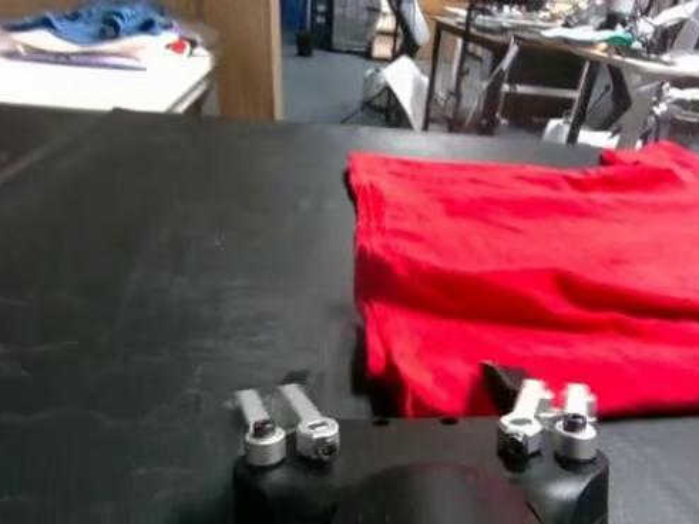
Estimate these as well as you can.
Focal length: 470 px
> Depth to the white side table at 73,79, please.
Close to 705 mm.
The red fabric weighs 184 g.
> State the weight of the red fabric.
184 g
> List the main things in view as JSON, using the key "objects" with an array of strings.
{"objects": ["red cloth", "black table", "robot gripper", "white table", "pile of folded fabric", "cluttered desk"]}
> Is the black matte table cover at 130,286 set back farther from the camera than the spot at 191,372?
yes
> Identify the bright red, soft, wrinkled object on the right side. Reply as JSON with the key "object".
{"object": "folded cloth"}
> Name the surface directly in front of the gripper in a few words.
a black tabletop
